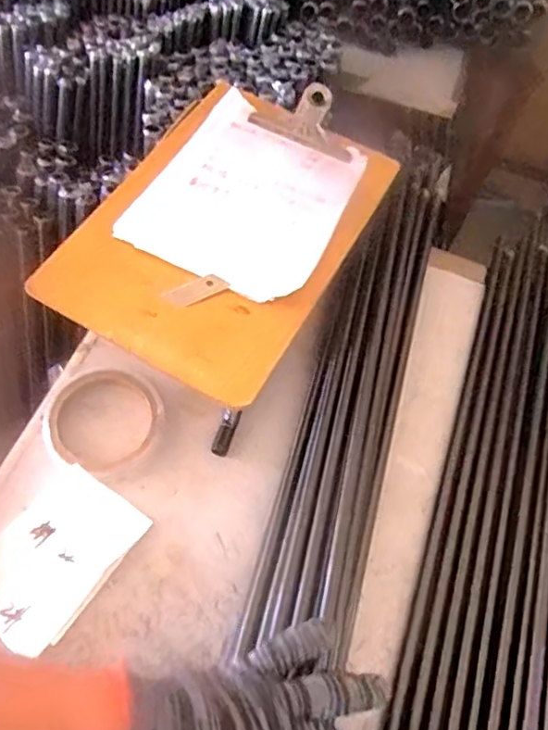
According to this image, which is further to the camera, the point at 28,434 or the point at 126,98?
the point at 126,98

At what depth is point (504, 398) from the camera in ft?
1.846

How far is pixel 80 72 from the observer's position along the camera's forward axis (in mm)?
706

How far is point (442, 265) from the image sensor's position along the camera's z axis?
0.607 metres

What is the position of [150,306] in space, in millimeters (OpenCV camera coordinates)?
(-92, -44, 441)

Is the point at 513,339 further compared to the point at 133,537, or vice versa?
the point at 513,339

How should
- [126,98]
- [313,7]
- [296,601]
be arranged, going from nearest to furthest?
[296,601] < [126,98] < [313,7]

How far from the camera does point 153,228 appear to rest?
0.465 meters

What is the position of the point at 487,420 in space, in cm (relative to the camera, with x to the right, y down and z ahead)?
(19.3, 5.0, 55.0)

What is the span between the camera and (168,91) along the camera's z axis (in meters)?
0.692

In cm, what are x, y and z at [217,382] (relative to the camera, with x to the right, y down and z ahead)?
(-4.0, 1.2, 41.9)

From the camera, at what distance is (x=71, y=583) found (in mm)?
445

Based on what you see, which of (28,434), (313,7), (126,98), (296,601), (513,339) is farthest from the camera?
(313,7)

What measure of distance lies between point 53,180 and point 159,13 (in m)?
0.255

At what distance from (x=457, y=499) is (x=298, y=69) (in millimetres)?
516

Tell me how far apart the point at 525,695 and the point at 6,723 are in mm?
351

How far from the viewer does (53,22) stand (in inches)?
28.16

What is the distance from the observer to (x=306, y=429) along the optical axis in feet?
1.598

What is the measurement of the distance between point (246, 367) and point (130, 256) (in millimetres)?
130

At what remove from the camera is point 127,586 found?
17.80 inches

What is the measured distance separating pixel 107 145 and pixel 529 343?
21.53 inches

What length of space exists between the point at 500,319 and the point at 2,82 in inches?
26.30

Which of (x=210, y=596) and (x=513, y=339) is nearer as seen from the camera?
(x=210, y=596)
